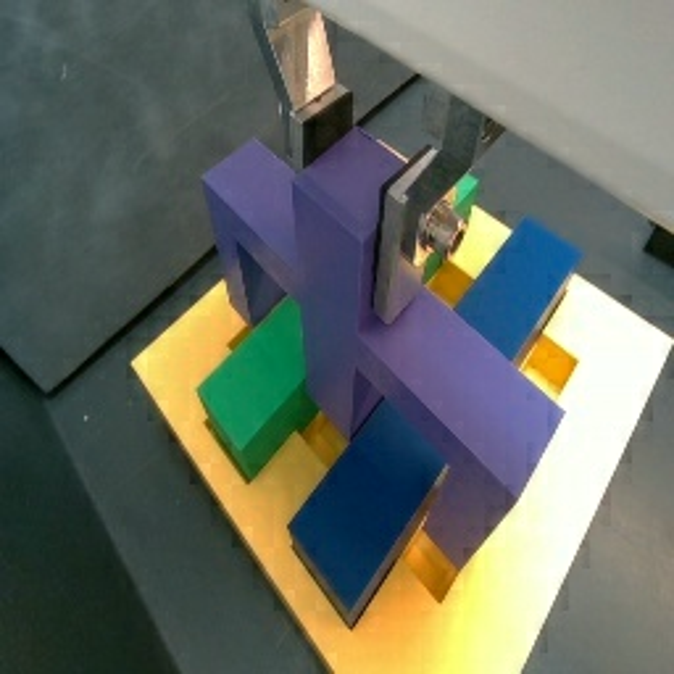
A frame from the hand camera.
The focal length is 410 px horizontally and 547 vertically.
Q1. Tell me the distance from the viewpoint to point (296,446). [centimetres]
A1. I'd say 22.1 cm.

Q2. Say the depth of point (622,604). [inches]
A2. Roughly 8.9 in.

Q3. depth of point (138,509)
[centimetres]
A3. Roughly 26.5 cm.

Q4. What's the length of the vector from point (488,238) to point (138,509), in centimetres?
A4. I get 27.1 cm.

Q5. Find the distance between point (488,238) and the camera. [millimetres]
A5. Maybe 284 mm.

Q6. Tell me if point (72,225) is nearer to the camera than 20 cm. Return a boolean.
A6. False

